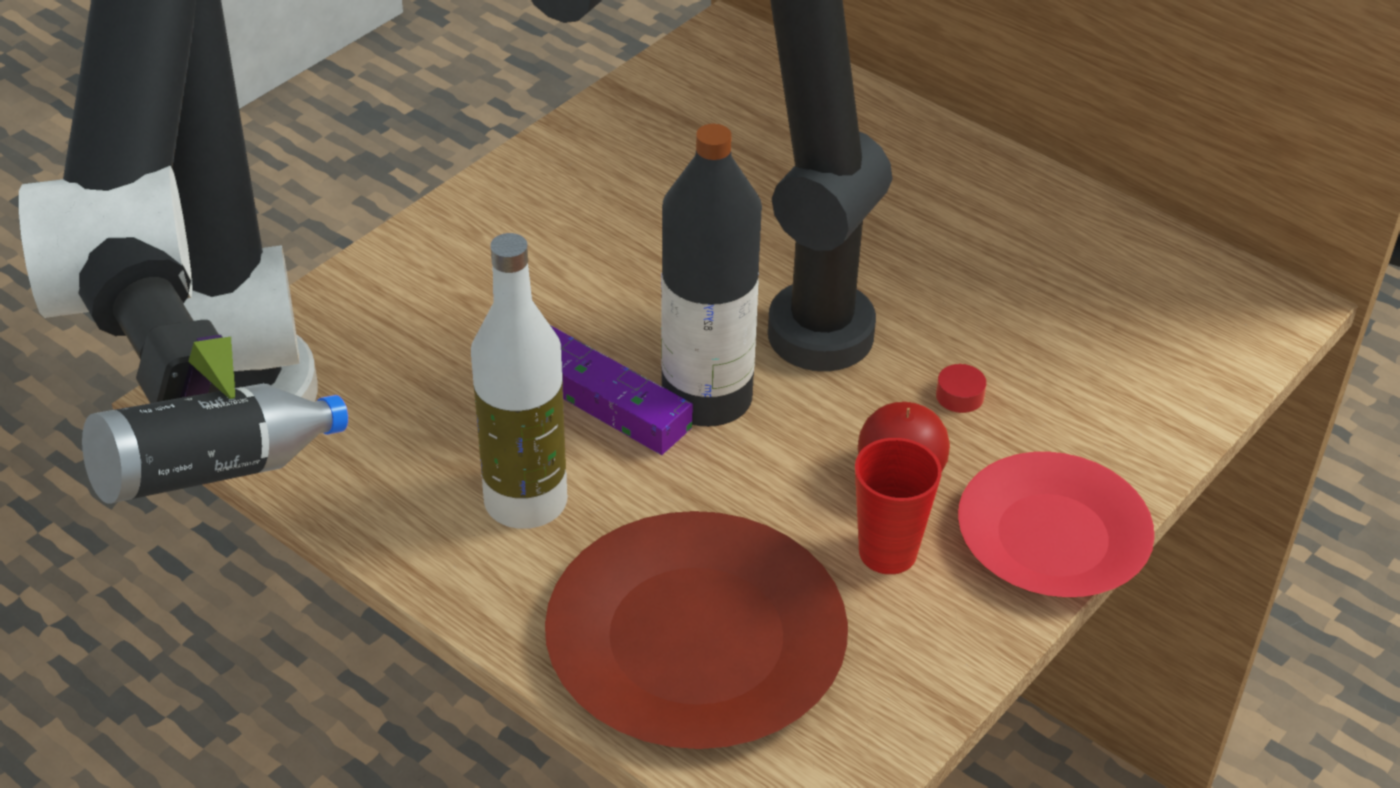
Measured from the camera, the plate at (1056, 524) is 6 feet away.
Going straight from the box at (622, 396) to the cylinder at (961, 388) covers 1 foot.
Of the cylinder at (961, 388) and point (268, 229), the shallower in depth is the cylinder at (961, 388).
